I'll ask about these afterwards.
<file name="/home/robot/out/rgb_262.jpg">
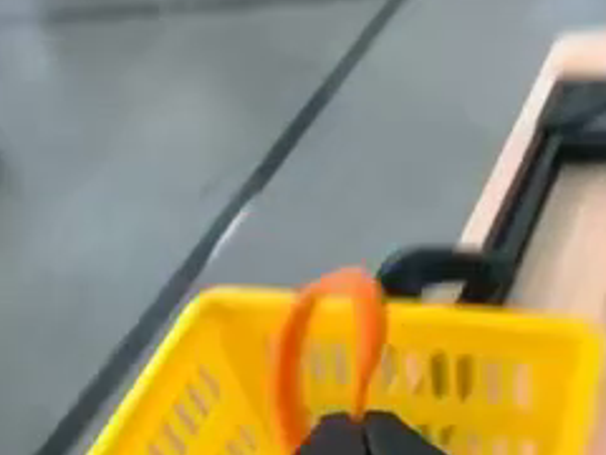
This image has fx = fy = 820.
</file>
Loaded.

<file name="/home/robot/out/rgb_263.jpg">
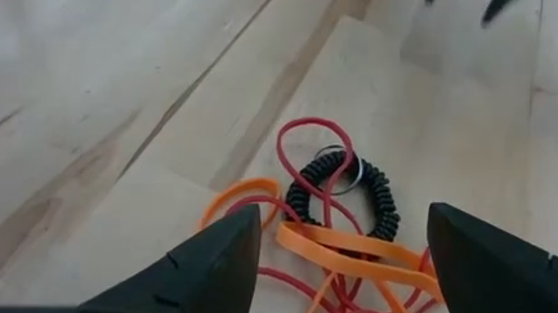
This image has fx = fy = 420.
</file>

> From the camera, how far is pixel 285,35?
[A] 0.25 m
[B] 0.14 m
[A] 0.25 m
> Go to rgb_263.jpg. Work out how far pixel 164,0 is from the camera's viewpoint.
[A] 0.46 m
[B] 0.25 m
[B] 0.25 m
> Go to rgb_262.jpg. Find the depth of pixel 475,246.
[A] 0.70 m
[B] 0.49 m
[B] 0.49 m
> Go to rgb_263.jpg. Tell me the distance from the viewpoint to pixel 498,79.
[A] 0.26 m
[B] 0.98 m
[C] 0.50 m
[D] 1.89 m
[A] 0.26 m
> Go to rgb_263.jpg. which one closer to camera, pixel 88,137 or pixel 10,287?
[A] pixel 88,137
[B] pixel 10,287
[B] pixel 10,287
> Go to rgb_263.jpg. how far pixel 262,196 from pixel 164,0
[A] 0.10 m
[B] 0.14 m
[B] 0.14 m
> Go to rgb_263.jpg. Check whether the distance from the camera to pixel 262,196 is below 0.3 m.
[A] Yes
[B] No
[A] Yes
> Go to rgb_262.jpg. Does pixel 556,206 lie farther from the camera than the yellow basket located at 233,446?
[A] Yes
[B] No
[A] Yes
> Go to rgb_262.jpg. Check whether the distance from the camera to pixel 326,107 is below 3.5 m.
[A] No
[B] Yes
[B] Yes
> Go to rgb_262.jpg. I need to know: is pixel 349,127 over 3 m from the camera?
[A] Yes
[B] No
[B] No
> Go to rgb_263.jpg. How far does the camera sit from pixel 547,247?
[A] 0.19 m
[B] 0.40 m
[A] 0.19 m
